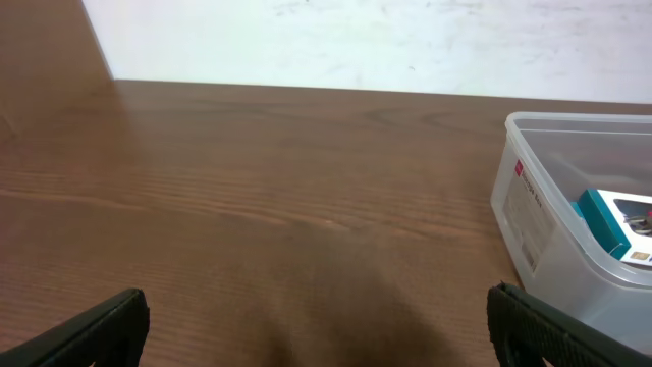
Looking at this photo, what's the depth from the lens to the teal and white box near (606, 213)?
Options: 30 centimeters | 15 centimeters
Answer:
30 centimeters
